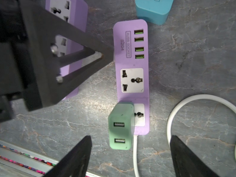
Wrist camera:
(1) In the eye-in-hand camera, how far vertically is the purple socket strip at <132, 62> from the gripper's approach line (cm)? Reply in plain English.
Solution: 4.7 cm up.
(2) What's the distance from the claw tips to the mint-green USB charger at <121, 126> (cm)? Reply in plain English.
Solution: 2.1 cm in a straight line.
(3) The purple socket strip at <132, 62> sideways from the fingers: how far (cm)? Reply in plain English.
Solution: It's 0.5 cm to the right.
